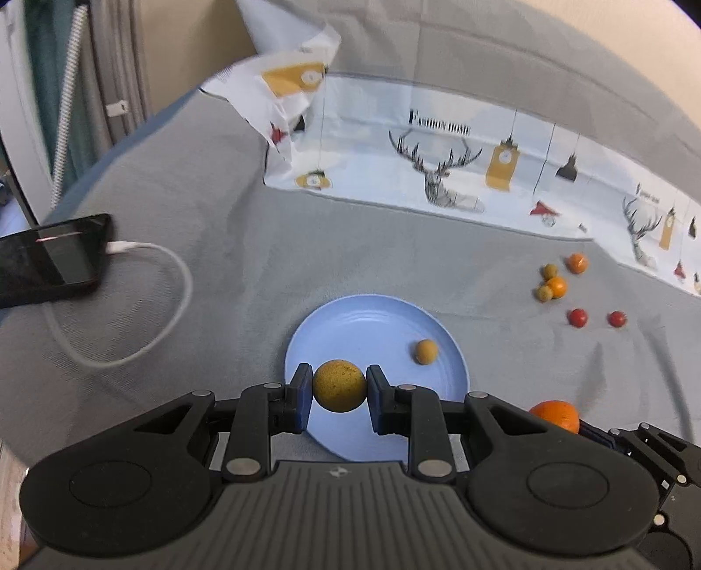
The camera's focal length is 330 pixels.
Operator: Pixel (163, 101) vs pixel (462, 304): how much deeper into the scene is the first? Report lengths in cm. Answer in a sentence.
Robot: I'd say 29.4 cm.
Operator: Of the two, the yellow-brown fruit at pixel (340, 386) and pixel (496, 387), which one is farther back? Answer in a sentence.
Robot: Pixel (496, 387) is more distant.
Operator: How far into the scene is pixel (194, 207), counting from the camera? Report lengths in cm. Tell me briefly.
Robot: Somewhere near 28.5 cm.
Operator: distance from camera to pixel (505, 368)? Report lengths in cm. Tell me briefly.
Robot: Somewhere near 36.3 cm.
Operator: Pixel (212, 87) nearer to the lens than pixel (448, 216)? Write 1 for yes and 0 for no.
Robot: 1
